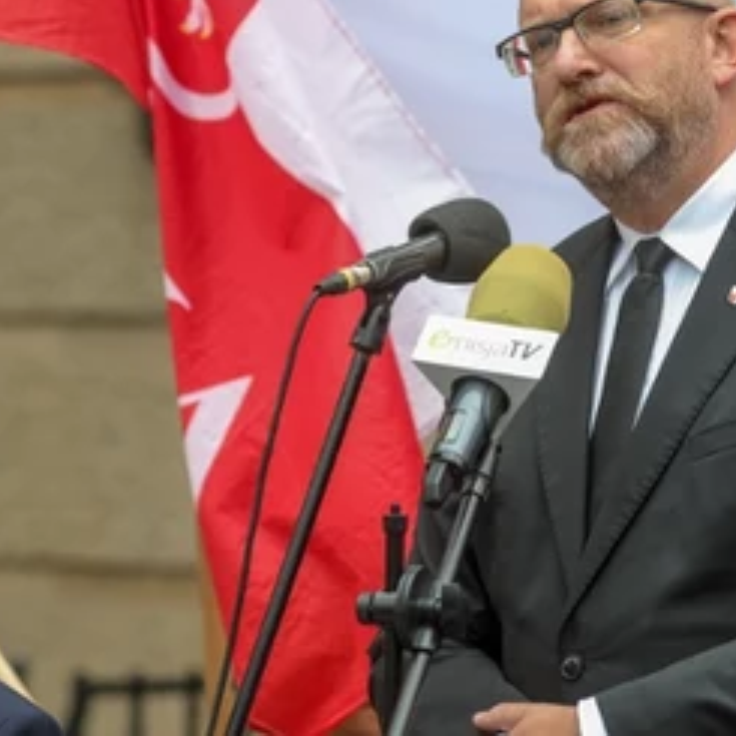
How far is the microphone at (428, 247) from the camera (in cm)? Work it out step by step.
Edges: (326, 295), (473, 197)
Physical size across the view ~ 21.8 cm
Size in the image = sqrt((473 - 326)**2 + (295 - 197)**2) = 177 px
Focal length ~ 6570 px
Depth = focal length * physical size / size in the image = 6570 * 21.8 / 177 = 809.2 cm
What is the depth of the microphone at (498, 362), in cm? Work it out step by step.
Edges: (552, 249), (426, 502)
Physical size across the view ~ 32.4 cm
Size in the image = sqrt((552 - 426)**2 + (502 - 249)**2) = 283 px
Depth = focal length * physical size / size in the image = 6570 * 32.4 / 283 = 752.2 cm
